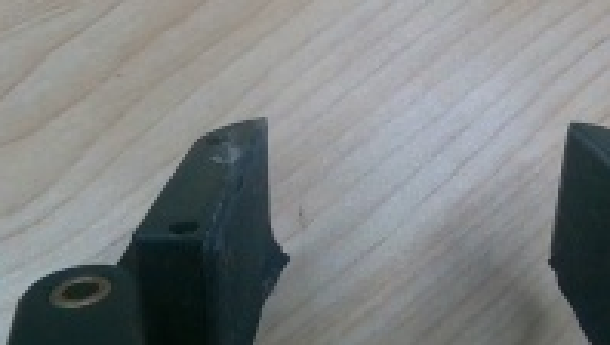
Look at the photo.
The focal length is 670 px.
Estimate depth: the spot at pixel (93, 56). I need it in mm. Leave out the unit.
142
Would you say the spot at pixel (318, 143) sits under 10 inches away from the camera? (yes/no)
yes
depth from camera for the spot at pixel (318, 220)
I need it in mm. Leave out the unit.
120
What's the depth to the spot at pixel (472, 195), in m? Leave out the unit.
0.122
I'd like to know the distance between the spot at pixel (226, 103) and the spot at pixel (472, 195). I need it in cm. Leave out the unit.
5.2
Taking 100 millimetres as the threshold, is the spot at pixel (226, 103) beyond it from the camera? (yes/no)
yes
